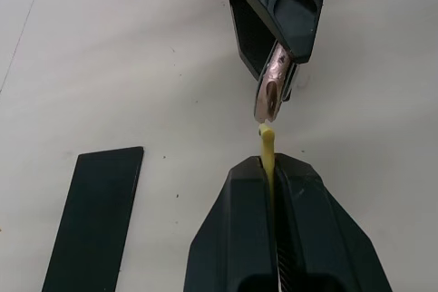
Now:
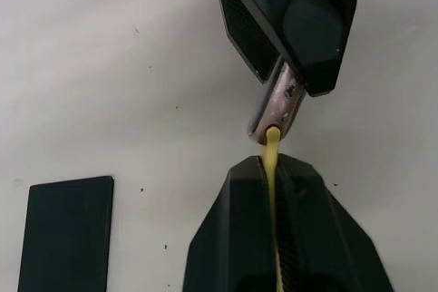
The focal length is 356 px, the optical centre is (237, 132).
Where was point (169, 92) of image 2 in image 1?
[192, 93]
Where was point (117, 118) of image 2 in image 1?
[151, 110]
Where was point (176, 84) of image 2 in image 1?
[198, 88]
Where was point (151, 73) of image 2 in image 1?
[181, 79]
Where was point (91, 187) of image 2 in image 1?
[126, 156]
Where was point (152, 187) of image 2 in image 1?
[172, 157]
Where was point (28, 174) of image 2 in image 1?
[77, 148]
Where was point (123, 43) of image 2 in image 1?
[163, 58]
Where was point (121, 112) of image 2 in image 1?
[155, 106]
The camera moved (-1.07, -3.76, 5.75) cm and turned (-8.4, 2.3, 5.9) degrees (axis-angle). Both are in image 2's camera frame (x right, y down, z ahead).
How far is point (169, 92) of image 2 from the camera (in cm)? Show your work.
In image 1: (192, 93)
Lens distortion: small
With the camera's turn undone = (192, 93) rotated by (8.4, -2.3, -5.9) degrees = (169, 44)
Shift in y = 44 - 92 = -48 px
Pixels from centre = 44 - 132 = -88 px
Depth = (focal length · move down - pixels from centre · move ahead) / shift = (356 · (-3.76) - (-88) · 5.75) / (-48) = (-1338.56 - (-506)) / (-48) = -832.56 / (-48) = 17.3 cm
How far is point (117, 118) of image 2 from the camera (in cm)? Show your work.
In image 1: (151, 110)
Lens distortion: small
With the camera's turn undone = (151, 110) rotated by (8.4, -2.3, -5.9) degrees = (129, 66)
Shift in y = 66 - 118 = -52 px
Pixels from centre = 66 - 132 = -66 px
Depth = (focal length · move down - pixels from centre · move ahead) / shift = (356 · (-3.76) - (-66) · 5.75) / (-52) = (-1338.56 - (-379.5)) / (-52) = -959.06 / (-52) = 18.4 cm
